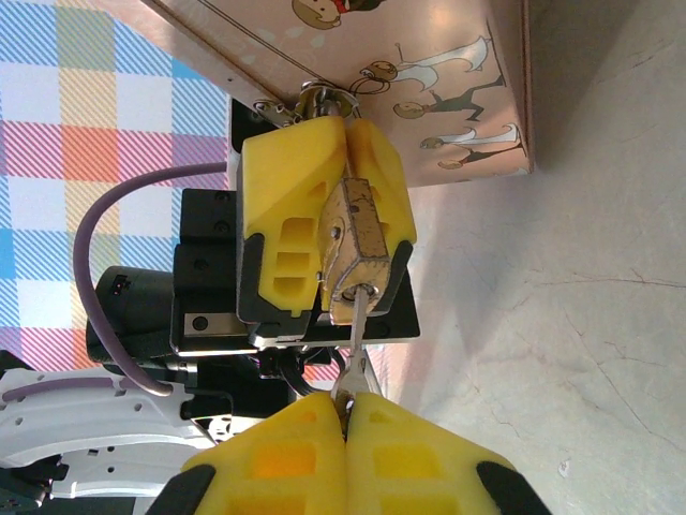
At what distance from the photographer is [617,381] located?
0.157 metres

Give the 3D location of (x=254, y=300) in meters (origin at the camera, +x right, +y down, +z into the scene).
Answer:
(-0.026, 0.013, 0.133)

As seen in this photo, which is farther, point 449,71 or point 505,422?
point 505,422

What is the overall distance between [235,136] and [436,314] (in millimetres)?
239

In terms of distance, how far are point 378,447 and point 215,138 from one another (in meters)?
0.702

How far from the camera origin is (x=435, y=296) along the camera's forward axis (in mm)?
366

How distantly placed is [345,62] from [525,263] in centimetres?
15.6

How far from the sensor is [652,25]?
15.0cm

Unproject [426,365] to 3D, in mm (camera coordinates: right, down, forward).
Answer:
(79, 96, 379)

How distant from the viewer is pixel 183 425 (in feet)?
0.922

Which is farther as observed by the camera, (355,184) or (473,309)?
(473,309)

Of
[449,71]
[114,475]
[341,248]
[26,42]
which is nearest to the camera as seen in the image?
[341,248]

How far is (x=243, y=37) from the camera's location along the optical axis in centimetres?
10.7

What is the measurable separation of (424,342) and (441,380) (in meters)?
0.051

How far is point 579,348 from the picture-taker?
179 millimetres

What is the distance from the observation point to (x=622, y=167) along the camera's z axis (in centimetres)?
16.1

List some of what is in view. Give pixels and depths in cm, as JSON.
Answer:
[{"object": "small brass padlock", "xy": [356, 237], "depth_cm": 9.4}, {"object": "thin grey key", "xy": [354, 327], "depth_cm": 10.3}, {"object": "pink tin", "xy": [429, 64], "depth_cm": 12.0}]

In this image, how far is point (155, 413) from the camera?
0.288 m
